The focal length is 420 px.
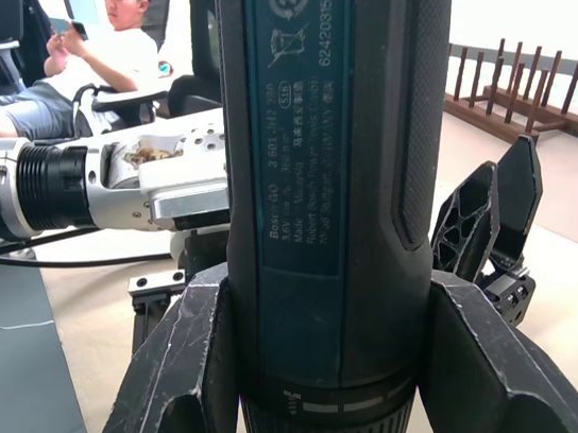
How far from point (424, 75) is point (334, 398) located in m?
0.056

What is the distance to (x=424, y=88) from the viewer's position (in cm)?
6.2

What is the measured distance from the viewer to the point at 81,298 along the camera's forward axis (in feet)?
1.047

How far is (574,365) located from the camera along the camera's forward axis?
24.1 cm

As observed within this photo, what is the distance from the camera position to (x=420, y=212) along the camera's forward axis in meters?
0.066

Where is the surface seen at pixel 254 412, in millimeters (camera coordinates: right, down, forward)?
(-7, 39, 82)

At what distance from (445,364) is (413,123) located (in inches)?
1.65

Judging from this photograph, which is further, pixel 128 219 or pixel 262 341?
pixel 128 219

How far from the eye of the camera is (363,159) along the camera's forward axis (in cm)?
6.1

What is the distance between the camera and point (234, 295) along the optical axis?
0.248 ft

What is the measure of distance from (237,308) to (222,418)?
19 mm

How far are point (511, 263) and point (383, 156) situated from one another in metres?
0.212

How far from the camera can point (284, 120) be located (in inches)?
2.45

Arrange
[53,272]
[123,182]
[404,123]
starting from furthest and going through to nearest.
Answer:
1. [53,272]
2. [123,182]
3. [404,123]

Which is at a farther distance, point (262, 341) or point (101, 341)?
point (101, 341)

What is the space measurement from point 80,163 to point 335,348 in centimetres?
23.9

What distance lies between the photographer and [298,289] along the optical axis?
2.66 inches

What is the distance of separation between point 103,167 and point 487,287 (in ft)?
0.777

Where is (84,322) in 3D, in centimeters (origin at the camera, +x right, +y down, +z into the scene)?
(-14.8, 7.6, 29.8)

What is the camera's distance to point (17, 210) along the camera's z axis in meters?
0.254

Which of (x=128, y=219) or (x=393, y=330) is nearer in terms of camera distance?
(x=393, y=330)

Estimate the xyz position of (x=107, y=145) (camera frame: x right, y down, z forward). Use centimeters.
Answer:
(-11.6, -4.5, 26.8)

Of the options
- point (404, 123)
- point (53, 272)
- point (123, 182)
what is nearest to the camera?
point (404, 123)
